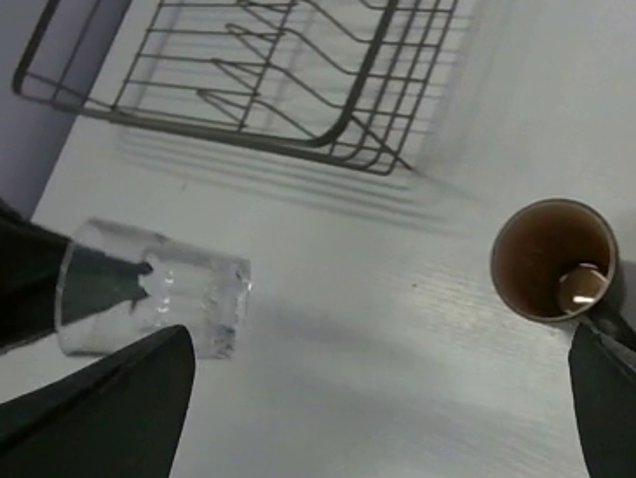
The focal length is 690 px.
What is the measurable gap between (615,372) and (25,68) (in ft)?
2.36

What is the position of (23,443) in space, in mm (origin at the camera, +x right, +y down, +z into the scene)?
(-36, 26, 89)

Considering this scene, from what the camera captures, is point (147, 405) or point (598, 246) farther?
point (598, 246)

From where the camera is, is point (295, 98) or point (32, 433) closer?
point (32, 433)

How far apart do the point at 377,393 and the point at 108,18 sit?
0.61m

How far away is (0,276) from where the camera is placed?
1.119ft

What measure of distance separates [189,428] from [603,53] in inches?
16.88

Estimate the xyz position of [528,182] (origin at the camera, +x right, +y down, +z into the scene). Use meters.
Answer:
(0.145, -0.039, 0.459)

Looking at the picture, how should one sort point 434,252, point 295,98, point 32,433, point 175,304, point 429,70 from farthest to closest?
point 295,98, point 429,70, point 434,252, point 175,304, point 32,433

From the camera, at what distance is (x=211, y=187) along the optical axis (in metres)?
0.65

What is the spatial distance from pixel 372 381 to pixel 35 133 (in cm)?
54.9

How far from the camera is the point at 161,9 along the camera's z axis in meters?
0.79

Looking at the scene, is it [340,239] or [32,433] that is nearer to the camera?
[32,433]

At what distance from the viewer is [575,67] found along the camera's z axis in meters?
0.47

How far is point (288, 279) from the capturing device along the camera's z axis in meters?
0.56

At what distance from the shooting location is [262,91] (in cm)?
64.8

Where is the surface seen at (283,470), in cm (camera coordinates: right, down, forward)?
(-2.5, 17.0, 50.3)

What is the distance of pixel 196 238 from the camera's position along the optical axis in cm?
63.6

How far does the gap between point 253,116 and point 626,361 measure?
0.56m

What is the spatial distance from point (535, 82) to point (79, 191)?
19.76 inches

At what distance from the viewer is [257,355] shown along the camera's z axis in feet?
1.81

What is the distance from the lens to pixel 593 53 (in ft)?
1.52

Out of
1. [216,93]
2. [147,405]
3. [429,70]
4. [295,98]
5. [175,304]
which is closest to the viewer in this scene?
[147,405]
